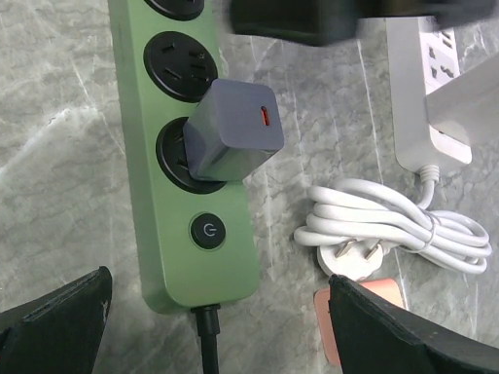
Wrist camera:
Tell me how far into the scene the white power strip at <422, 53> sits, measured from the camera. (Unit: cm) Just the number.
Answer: 29.1
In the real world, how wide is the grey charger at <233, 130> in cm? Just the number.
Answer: 4.1
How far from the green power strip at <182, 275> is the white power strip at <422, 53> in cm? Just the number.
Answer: 26.6
